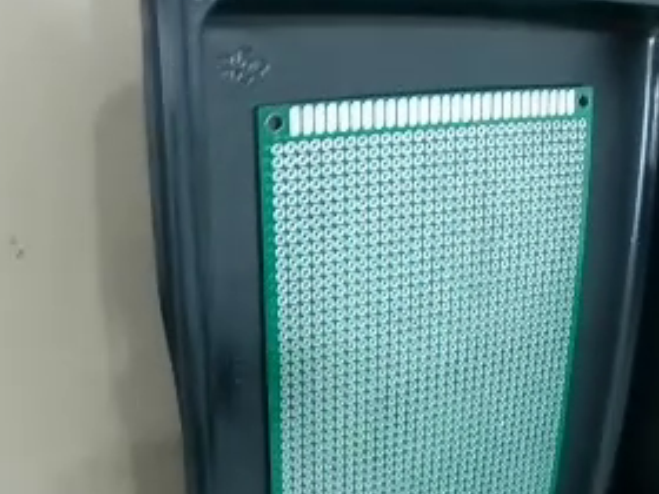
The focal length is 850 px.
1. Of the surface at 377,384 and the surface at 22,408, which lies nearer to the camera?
surface at 22,408
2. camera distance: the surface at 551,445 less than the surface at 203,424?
no
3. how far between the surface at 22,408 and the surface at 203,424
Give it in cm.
4.0
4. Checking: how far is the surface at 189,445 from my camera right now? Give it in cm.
13.1
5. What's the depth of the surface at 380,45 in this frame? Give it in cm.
15.9
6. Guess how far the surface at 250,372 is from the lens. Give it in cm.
16.4
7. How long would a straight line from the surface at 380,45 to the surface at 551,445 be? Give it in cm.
10.9
